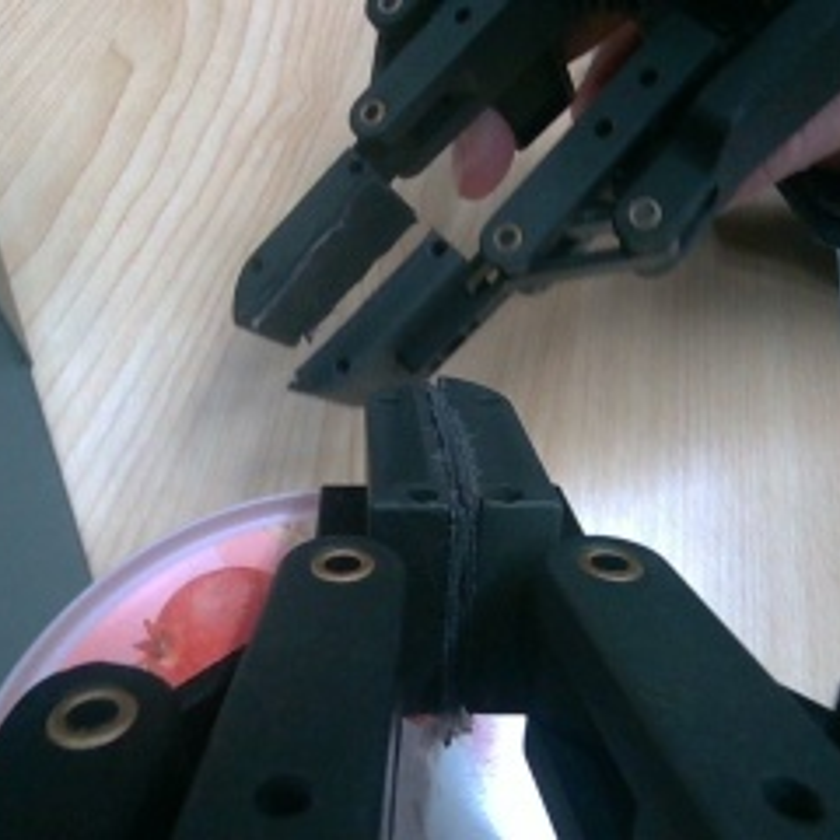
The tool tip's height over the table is 7.0 cm.
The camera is 17.1 cm above the table.
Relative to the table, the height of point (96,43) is 0.0 cm.
